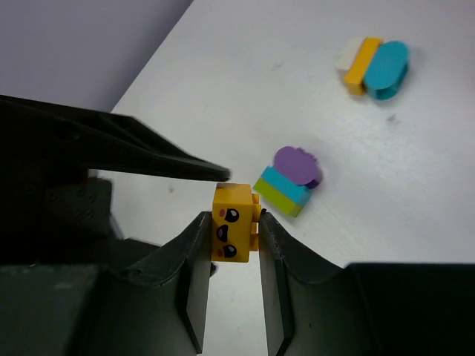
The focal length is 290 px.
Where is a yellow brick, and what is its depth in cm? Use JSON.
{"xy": [232, 203], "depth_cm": 13.6}
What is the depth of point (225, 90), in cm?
50.3
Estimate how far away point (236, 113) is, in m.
0.480
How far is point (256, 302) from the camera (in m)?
0.392
